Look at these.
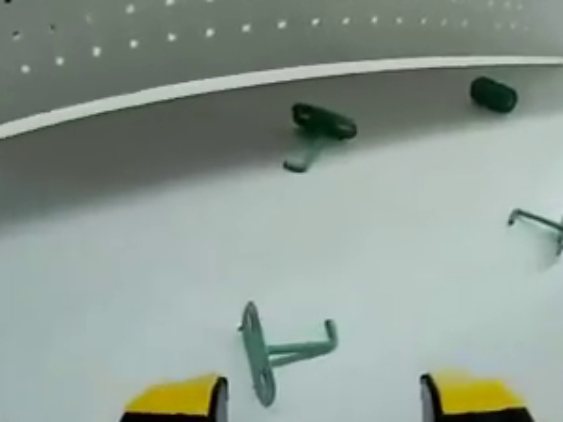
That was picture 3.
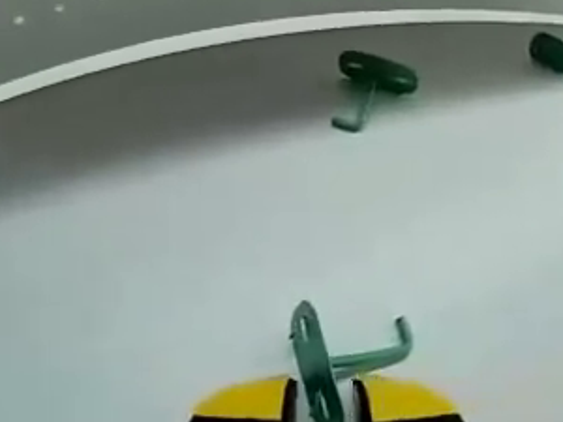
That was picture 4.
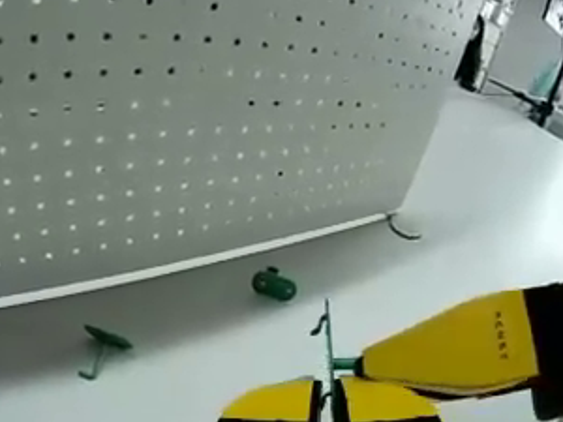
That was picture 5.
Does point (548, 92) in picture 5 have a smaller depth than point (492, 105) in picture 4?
No.
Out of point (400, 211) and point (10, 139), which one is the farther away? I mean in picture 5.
point (400, 211)
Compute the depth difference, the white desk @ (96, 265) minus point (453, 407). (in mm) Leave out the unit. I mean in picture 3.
110
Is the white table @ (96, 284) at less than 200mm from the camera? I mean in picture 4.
Yes.
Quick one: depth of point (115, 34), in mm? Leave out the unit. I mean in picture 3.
221
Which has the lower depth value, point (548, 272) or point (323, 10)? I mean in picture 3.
point (548, 272)
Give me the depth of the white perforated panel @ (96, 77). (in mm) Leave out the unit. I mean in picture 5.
244
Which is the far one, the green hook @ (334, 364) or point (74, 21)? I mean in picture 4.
point (74, 21)
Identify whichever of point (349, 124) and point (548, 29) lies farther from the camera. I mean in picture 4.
point (548, 29)
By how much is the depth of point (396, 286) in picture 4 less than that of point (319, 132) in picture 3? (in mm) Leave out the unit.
111
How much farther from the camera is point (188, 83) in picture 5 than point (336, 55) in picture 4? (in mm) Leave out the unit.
59
